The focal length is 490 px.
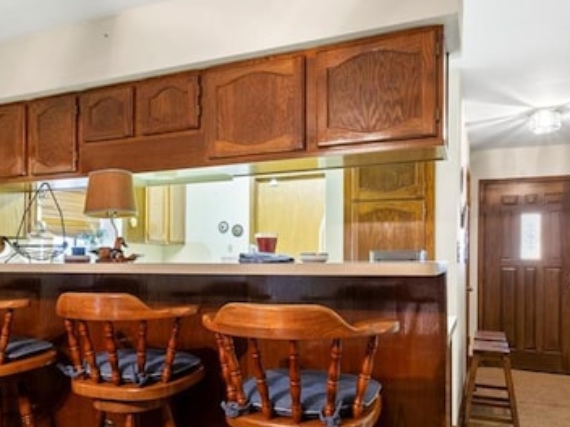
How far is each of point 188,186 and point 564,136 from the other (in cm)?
353

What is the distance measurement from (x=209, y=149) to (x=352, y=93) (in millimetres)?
724

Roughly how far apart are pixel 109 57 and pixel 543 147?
4.25 metres

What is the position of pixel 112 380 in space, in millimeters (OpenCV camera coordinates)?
(-561, 544, 1505)

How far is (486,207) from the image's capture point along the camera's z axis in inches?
202

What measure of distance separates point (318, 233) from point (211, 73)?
1.40 meters

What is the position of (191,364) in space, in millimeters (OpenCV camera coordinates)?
(-331, 537, 1658)

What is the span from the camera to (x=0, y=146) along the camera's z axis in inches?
112

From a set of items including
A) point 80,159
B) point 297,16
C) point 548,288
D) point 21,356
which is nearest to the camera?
point 21,356

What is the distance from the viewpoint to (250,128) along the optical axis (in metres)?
2.32

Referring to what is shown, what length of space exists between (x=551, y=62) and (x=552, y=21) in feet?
1.85

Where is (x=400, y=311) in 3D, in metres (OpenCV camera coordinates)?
(0.39, 0.33, 1.63)

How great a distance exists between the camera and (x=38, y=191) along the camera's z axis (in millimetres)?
3074

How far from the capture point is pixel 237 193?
3441mm

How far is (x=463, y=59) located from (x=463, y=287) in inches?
75.4

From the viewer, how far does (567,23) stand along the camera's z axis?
106 inches

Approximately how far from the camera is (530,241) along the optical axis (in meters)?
4.99

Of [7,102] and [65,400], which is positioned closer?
[65,400]

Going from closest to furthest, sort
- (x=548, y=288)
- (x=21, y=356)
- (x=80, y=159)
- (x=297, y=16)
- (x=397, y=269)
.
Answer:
(x=397, y=269) < (x=21, y=356) < (x=297, y=16) < (x=80, y=159) < (x=548, y=288)

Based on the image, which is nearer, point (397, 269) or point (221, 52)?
point (397, 269)

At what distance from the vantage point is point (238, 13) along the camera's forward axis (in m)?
2.31

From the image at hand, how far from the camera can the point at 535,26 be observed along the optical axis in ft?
8.89
